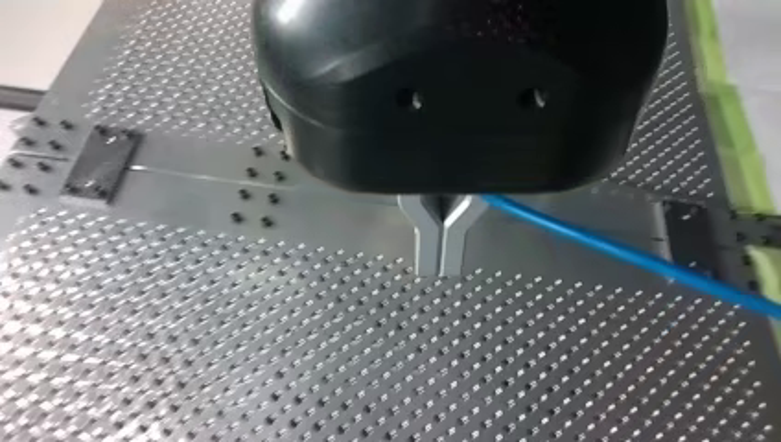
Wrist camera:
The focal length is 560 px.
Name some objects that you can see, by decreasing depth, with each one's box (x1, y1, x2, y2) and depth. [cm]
1. green tape: [685, 0, 781, 302]; 65.9 cm
2. black rectangular bracket: [61, 125, 142, 206]; 58.0 cm

